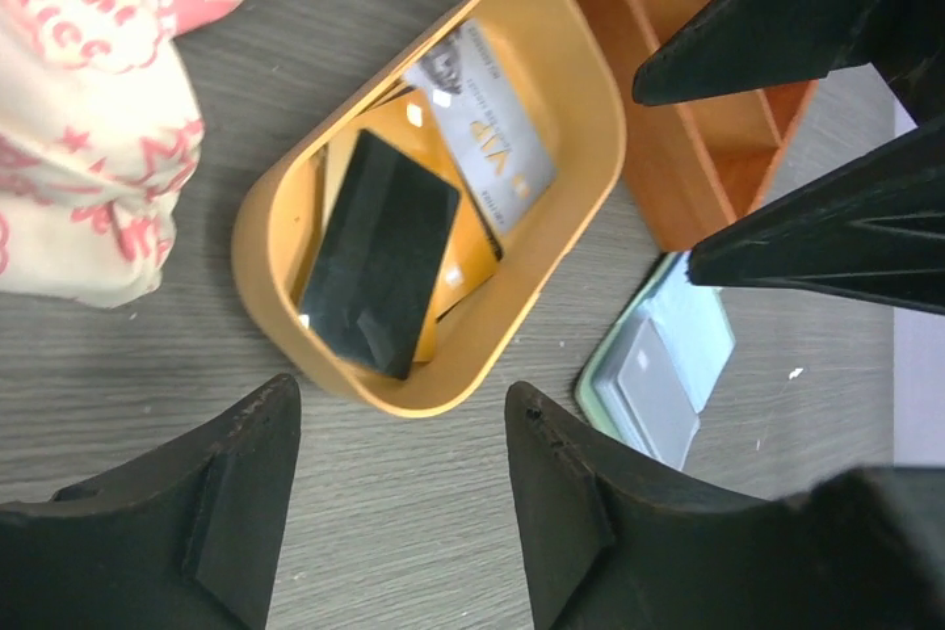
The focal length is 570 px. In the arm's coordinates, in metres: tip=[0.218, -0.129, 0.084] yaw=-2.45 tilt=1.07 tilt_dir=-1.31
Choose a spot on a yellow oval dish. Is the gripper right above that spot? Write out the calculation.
Yellow oval dish: pixel (542, 42)
Going straight down, the gripper lands at: (342, 381)
Error right in the image ≈ 0.118 m
Error up in the image ≈ 0.153 m
Image right, in the arm's axes = (cos(yaw), sin(yaw)) = (cos(-2.45), sin(-2.45)) = (-0.770, -0.638)
Image up, in the arm's axes = (-sin(yaw), cos(yaw)) = (0.638, -0.770)
Move = error right × image right + error up × image up = 0.118 × (-0.770, -0.638) + 0.153 × (0.638, -0.770) = (0.007, -0.193) m
Target = tip + move = (0.218, -0.129) + (0.007, -0.193) = (0.225, -0.322) m
Distance to move = √(0.007² + (-0.193)²) = 0.193 m
Lined up (within 0.02 m)? 0.193 ≥ 0.02, so no
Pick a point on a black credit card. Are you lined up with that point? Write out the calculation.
Black credit card: pixel (379, 255)
Going straight down, the gripper lands at: (342, 381)
Error right in the image ≈ 0.033 m
Error up in the image ≈ 0.046 m
Image right, in the arm's axes = (cos(yaw), sin(yaw)) = (cos(-2.45), sin(-2.45)) = (-0.770, -0.638)
Image up, in the arm's axes = (-sin(yaw), cos(yaw)) = (0.638, -0.770)
Move = error right × image right + error up × image up = 0.033 × (-0.770, -0.638) + 0.046 × (0.638, -0.770) = (0.004, -0.056) m
Target = tip + move = (0.218, -0.129) + (0.004, -0.056) = (0.222, -0.185) m
Distance to move = √(0.004² + (-0.056)²) = 0.056 m
Lined up (within 0.02 m)? 0.056 ≥ 0.02, so no
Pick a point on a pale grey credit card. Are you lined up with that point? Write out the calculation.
Pale grey credit card: pixel (492, 138)
Going straight down, the gripper lands at: (342, 381)
Error right in the image ≈ 0.096 m
Error up in the image ≈ 0.106 m
Image right, in the arm's axes = (cos(yaw), sin(yaw)) = (cos(-2.45), sin(-2.45)) = (-0.770, -0.638)
Image up, in the arm's axes = (-sin(yaw), cos(yaw)) = (0.638, -0.770)
Move = error right × image right + error up × image up = 0.096 × (-0.770, -0.638) + 0.106 × (0.638, -0.770) = (-0.006, -0.143) m
Target = tip + move = (0.218, -0.129) + (-0.006, -0.143) = (0.212, -0.272) m
Distance to move = √((-0.006)² + (-0.143)²) = 0.143 m
Lined up (within 0.02 m)? 0.143 ≥ 0.02, so no
